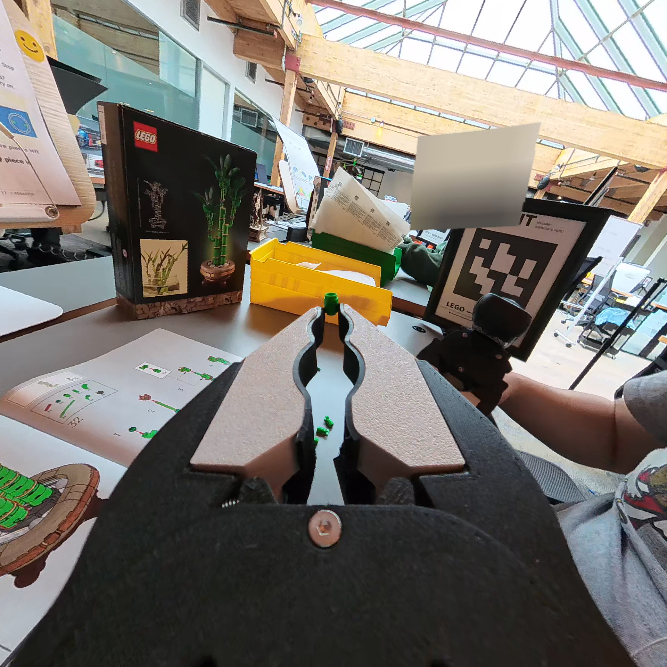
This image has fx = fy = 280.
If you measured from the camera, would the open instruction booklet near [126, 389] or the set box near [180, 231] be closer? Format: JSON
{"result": "open instruction booklet"}
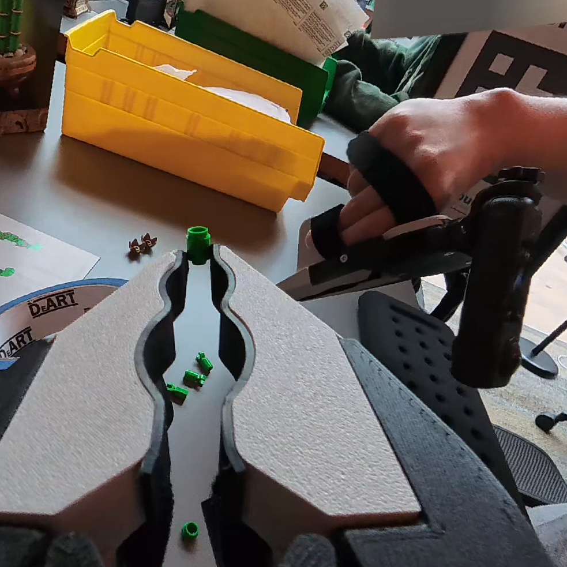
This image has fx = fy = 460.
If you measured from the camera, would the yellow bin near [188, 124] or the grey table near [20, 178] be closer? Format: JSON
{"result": "grey table"}
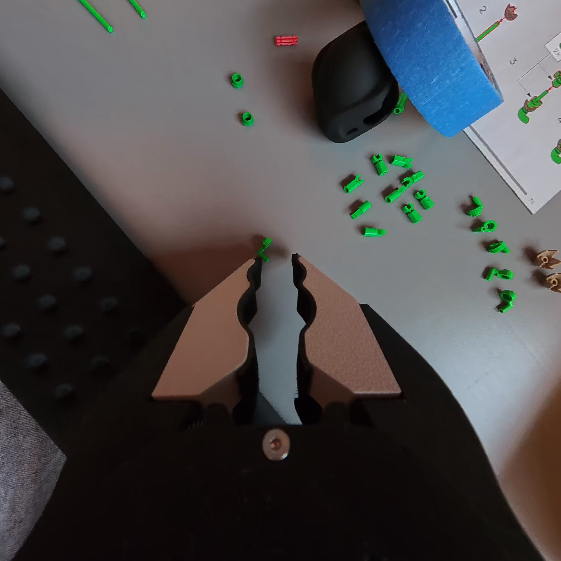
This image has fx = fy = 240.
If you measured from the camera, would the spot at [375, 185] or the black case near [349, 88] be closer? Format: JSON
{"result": "black case near [349, 88]"}
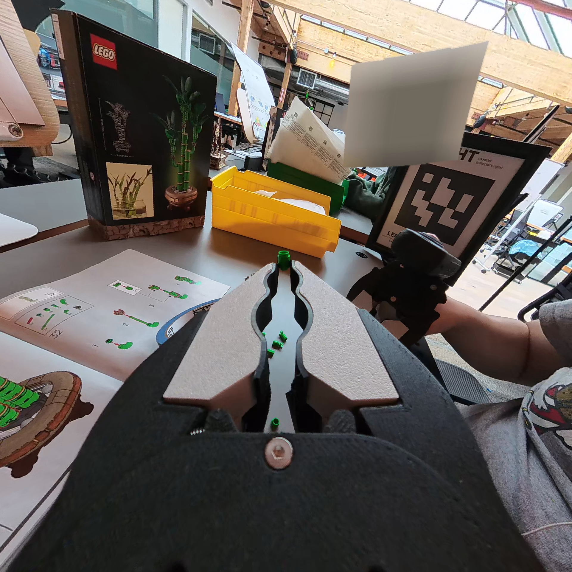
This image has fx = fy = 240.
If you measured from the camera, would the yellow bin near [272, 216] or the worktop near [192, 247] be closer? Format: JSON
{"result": "worktop"}
